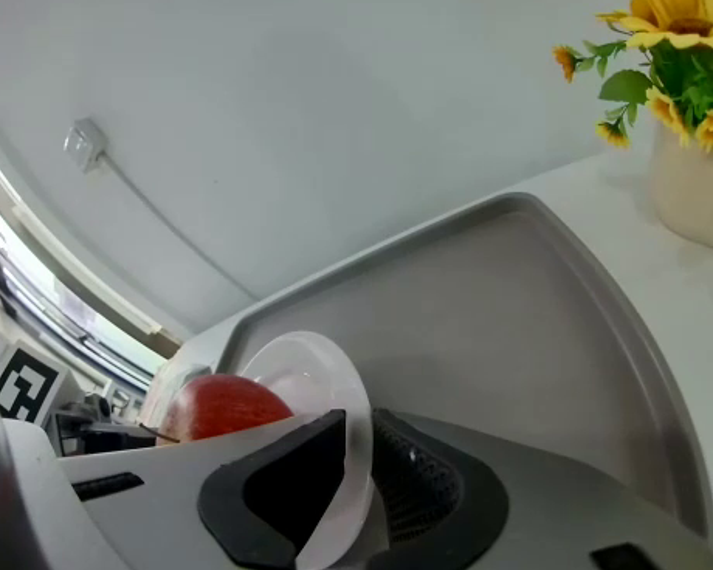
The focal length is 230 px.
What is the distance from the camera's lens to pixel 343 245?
0.463m

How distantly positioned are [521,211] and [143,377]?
2.661m

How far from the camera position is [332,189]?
391mm

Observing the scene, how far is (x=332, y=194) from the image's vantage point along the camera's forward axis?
39.6 cm

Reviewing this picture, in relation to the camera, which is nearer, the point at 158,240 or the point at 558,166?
the point at 558,166

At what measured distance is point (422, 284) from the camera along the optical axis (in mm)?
190

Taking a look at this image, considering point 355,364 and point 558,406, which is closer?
point 558,406

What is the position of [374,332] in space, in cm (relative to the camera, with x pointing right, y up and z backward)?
(1.5, -3.8, -18.7)

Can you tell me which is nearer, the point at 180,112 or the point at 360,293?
the point at 360,293

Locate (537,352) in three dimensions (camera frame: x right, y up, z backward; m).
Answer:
(0.101, -0.036, -0.108)

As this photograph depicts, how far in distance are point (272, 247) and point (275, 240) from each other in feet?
0.056

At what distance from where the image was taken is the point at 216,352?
38.9cm

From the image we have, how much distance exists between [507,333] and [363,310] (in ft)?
0.394

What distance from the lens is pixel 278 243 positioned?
0.463 m

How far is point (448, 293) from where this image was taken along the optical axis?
0.169 metres

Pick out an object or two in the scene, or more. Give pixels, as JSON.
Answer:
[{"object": "plate", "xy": [306, 367]}, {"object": "apple", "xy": [223, 408]}]

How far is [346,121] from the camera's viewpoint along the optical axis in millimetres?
318

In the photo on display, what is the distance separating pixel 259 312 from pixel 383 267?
18.9cm
